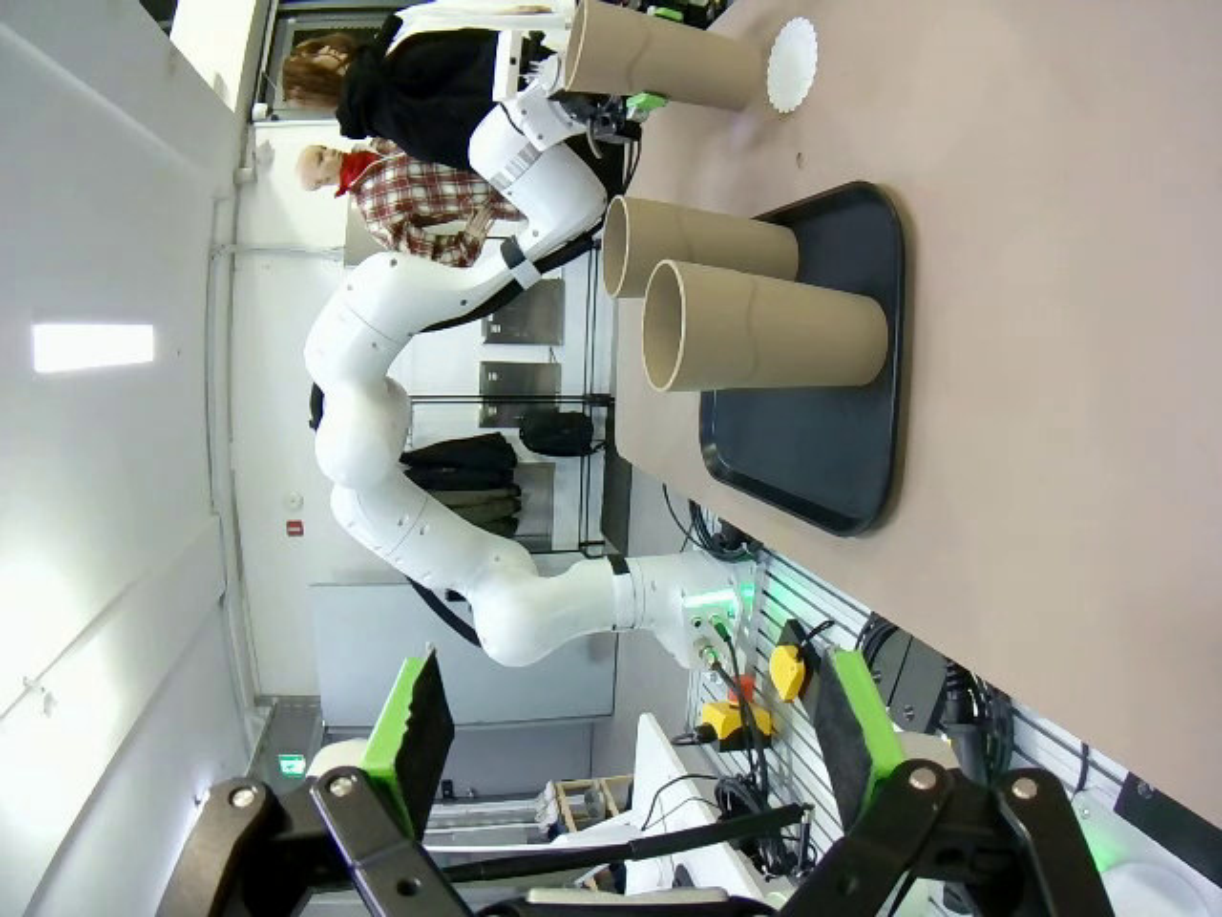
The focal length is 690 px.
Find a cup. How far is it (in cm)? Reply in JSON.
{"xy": [718, 329], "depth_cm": 40.7}
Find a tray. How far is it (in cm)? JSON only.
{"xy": [808, 449], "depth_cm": 56.4}
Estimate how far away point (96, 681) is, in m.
2.169
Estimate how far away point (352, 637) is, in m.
4.029
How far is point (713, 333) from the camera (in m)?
0.406
